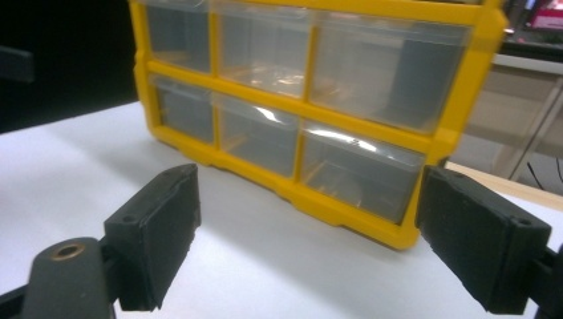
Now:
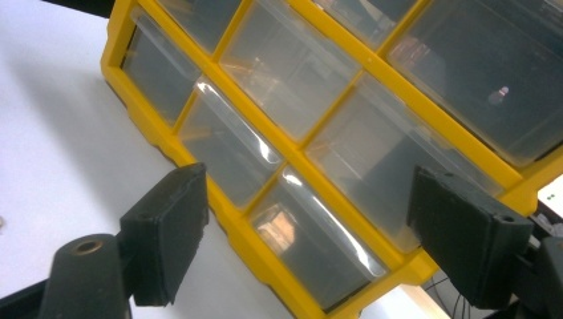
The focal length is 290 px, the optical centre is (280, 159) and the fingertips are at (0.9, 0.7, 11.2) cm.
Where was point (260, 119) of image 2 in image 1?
[262, 96]
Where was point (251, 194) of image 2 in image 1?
[293, 161]
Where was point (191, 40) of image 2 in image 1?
[194, 73]
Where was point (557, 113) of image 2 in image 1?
out of view
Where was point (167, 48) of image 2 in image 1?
[182, 88]
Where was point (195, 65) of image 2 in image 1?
[204, 88]
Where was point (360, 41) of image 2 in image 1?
out of view
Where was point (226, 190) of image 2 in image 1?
[276, 169]
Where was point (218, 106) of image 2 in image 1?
[233, 106]
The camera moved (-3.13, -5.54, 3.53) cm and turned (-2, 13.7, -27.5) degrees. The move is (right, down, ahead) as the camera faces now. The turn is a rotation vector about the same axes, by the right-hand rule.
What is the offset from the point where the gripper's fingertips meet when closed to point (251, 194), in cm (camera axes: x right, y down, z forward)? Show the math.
Same point in image 1: (293, 161)
Lens distortion: small
With the camera's turn undone = (293, 161) rotated by (2, -13.7, 27.5) degrees = (226, 140)
Shift in y = 140 − 194 = -54 px
Pixels from centre = 140 − 159 = -19 px
Depth = (focal length × move down − pixels from centre × move ahead) / shift = (290 × (-5.54) − (-19) × 3.53) / (-54) = (-1606.6 − (-67.07)) / (-54) = -1539.53 / (-54) = 28.5 cm
Right of the camera = (x − centre x) × depth / focal length = (251 − 280) × 28.5 / 290 = -2.9 cm
Down from the camera = (y − centre y) × depth / focal length = (194 − 159) × 28.5 / 290 = 3.4 cm
From the fingertips = (right, down, depth) − fingertips = (-2.9, 3.4, 28.5) − (0.9, 0.7, 11.2) = (-3.8, 2.7, 17.3) cm
Between the fingers? no
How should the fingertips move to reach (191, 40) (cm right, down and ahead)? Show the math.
Same point in image 1: (194, 73)
Lens distortion: small
With the camera's turn undone = (194, 73) rotated by (2, -13.7, 27.5) degrees = (172, 4)
Shift in y = 4 − 40 = -36 px
Pixels from centre = 4 − 159 = -155 px
Depth = (focal length × move down − pixels from centre × move ahead) / shift = (290 × (-5.54) − (-155) × 3.53) / (-36) = (-1606.6 − (-547.15)) / (-36) = -1059.45 / (-36) = 29.4 cm
Right of the camera ≈ -9.1 cm
Down from the camera ≈ -12.2 cm
From the fingertips = (right, down, depth) − fingertips = (-9.1, -12.2, 29.4) − (0.9, 0.7, 11.2) = (-10.0, -12.9, 18.2) cm
Between the fingers? no
